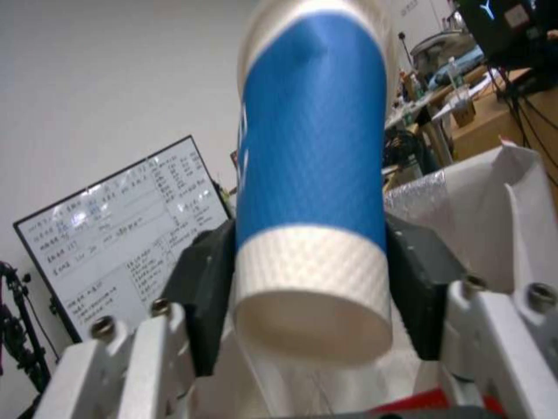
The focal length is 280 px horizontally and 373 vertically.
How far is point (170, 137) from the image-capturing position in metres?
2.898

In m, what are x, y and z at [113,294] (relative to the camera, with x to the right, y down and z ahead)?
(-1.238, 0.463, 2.103)

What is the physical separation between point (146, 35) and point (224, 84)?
93.5cm

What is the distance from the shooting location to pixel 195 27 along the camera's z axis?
11.170ft

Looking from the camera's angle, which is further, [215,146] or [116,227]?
[215,146]

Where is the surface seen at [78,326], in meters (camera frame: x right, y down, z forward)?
(-1.371, 0.586, 1.921)

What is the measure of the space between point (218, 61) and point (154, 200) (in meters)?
1.744

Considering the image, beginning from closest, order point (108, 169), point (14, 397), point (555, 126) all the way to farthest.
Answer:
1. point (555, 126)
2. point (14, 397)
3. point (108, 169)

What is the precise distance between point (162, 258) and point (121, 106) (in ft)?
3.804

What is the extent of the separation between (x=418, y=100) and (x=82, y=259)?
2.784 metres

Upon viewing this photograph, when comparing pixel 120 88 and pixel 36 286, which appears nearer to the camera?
pixel 36 286

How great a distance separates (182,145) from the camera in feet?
9.251

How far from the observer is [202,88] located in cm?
329.3

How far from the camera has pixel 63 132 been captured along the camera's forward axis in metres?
2.270

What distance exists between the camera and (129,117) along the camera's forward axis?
266.1 centimetres

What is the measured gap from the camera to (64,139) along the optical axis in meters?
2.269

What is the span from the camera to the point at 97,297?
2031mm
